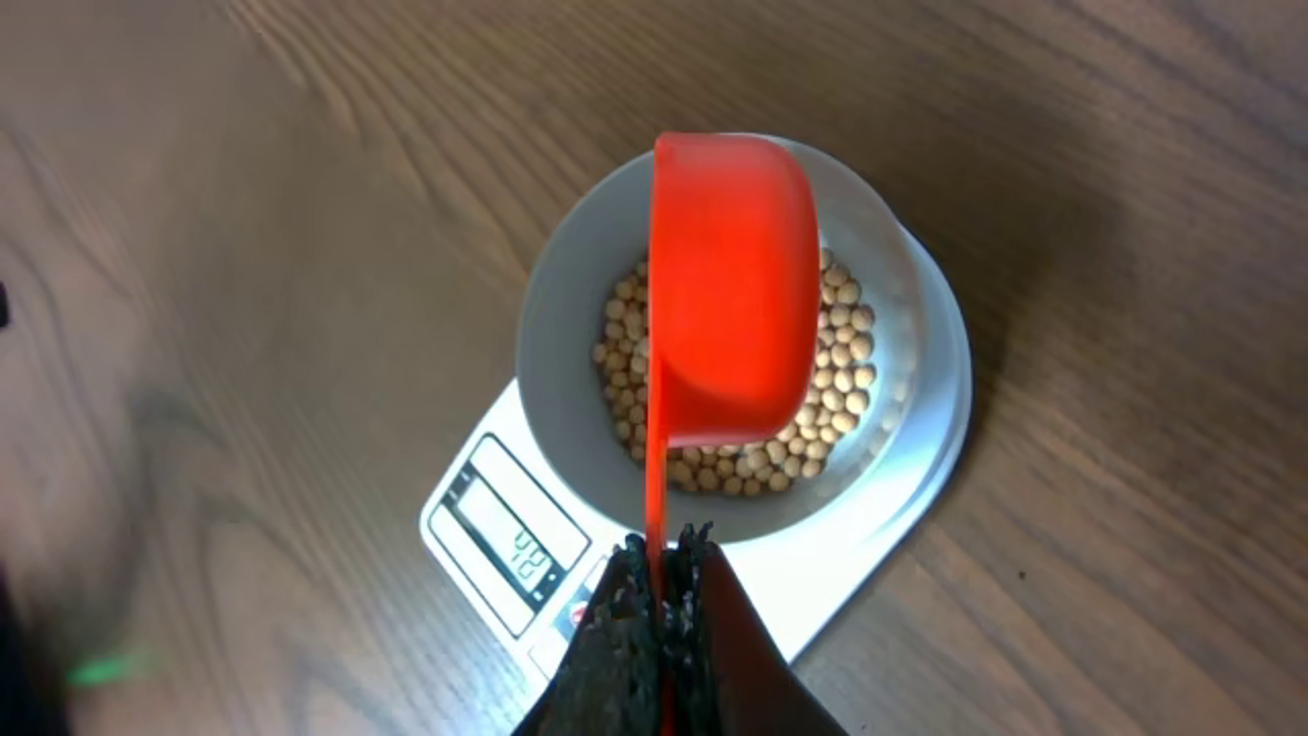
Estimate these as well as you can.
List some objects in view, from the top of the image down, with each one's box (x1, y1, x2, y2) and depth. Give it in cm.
1. gray bowl: [517, 139, 926, 544]; 22.2 cm
2. white digital kitchen scale: [419, 233, 973, 689]; 26.9 cm

